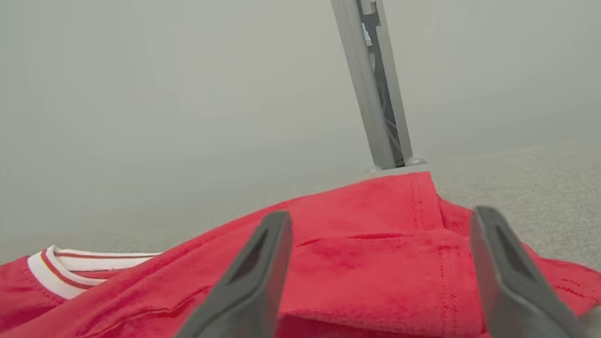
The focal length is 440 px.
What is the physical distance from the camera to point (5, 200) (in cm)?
97.4

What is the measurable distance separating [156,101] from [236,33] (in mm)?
189

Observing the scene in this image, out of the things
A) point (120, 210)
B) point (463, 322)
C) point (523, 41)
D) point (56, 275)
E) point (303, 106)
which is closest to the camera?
point (463, 322)

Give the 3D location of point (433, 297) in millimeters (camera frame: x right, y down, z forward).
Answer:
(59, 57, 188)

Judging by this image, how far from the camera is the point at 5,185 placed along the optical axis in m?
0.955

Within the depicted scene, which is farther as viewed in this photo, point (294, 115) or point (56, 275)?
point (294, 115)

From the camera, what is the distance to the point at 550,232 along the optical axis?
0.269 metres

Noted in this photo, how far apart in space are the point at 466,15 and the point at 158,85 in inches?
19.79

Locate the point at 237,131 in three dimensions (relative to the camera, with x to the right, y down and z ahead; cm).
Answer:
(-10.5, -6.3, 77.8)

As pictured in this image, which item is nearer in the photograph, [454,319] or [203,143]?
[454,319]

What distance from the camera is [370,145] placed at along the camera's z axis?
0.733 m

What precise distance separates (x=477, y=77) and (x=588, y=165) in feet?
1.100

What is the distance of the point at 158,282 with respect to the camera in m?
0.272

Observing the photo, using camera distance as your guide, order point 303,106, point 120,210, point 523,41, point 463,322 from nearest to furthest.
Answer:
point 463,322 → point 523,41 → point 303,106 → point 120,210

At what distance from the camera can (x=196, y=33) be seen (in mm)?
720

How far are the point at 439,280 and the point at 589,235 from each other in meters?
0.135

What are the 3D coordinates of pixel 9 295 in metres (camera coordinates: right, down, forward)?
(-0.190, 0.084, 0.318)

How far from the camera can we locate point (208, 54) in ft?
2.392

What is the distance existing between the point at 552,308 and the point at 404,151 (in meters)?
0.673

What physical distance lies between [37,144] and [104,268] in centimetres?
66.5

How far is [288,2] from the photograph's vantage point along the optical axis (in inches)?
26.18

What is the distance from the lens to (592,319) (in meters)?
0.199

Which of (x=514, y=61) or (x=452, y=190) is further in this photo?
(x=514, y=61)
